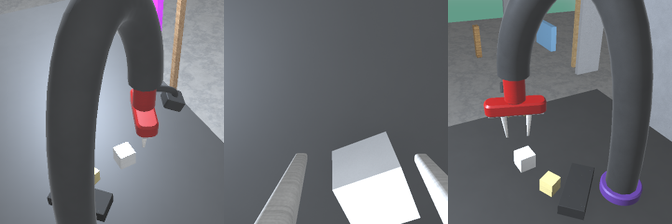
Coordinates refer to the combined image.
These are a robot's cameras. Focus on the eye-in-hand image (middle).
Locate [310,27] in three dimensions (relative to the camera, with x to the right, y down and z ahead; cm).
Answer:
(-1.4, -4.5, 13.2)

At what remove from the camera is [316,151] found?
163 mm

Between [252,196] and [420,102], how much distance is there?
13.4 cm

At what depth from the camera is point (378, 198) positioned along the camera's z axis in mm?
132

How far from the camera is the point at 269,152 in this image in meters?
0.16

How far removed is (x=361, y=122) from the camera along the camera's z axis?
0.510 feet

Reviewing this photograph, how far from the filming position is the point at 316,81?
0.473 feet

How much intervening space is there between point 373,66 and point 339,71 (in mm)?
20

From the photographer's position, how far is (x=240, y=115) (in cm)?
15.2

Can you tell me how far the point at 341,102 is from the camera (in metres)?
0.15

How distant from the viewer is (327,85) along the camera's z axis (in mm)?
145

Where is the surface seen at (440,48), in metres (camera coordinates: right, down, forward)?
(0.058, -0.035, 0.138)

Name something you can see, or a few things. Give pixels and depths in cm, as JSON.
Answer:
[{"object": "block", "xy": [372, 183], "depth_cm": 12.8}]
